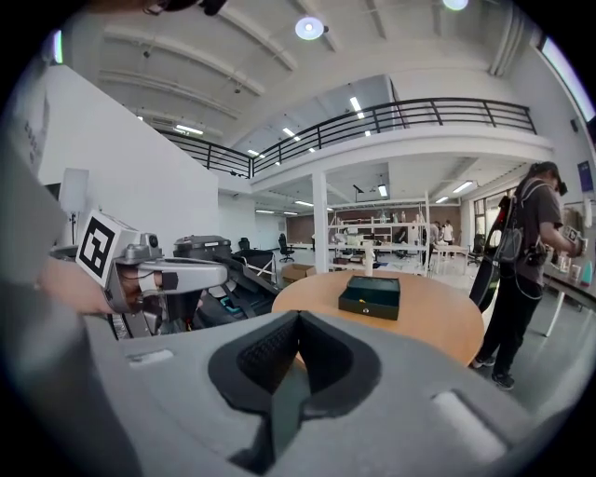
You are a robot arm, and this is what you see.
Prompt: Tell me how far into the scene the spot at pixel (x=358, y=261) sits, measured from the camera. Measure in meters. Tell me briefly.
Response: The range from the camera to the spot at pixel (x=358, y=261) is 2.930 m.

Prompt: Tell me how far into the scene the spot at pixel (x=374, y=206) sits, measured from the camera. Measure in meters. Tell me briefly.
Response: The range from the camera to the spot at pixel (x=374, y=206) is 2.782 m.

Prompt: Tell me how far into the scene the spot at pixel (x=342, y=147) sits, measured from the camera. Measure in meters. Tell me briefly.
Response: The range from the camera to the spot at pixel (x=342, y=147) is 2.387 m.

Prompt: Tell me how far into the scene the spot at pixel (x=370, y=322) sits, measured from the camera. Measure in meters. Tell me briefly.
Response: The range from the camera to the spot at pixel (x=370, y=322) is 0.430 m.

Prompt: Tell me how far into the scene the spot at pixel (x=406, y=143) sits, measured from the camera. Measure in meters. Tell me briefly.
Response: The range from the camera to the spot at pixel (x=406, y=143) is 1.784 m.

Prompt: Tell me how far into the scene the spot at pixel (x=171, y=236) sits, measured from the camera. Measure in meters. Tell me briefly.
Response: The range from the camera to the spot at pixel (x=171, y=236) is 1.254 m.

